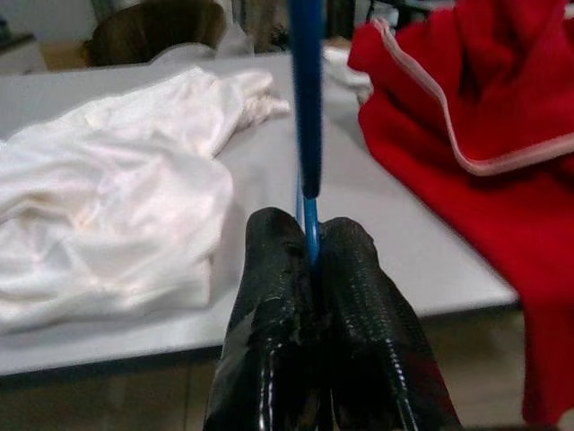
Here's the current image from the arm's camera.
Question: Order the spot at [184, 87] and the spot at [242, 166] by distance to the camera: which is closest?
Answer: spot at [242, 166]

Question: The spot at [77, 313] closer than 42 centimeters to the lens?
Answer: Yes.

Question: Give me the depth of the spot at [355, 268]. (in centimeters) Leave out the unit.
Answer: 6.9

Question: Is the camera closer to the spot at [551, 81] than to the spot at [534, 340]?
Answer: No.

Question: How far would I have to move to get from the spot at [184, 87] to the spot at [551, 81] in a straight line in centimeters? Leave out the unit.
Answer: 41.8

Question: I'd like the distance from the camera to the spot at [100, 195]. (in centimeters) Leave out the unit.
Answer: 25.3

